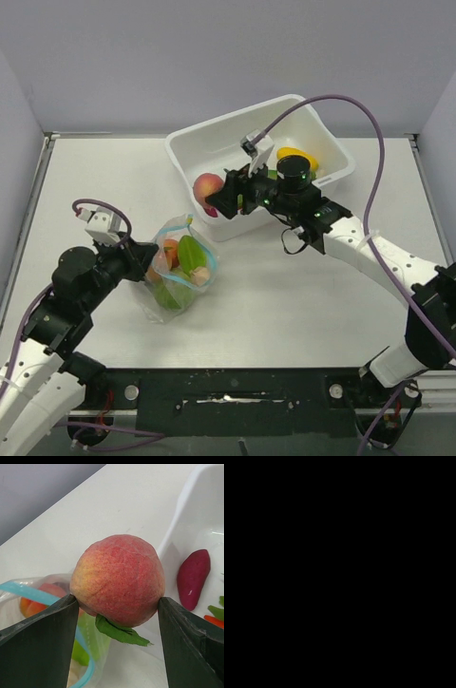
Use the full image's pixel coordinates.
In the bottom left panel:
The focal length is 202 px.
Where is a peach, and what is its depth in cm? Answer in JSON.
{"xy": [119, 579], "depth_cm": 12.6}
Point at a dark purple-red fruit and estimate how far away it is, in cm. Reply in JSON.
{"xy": [193, 577], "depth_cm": 34.8}
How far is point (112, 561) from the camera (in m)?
0.130
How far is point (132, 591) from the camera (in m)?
0.127
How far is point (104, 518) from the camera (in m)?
0.537
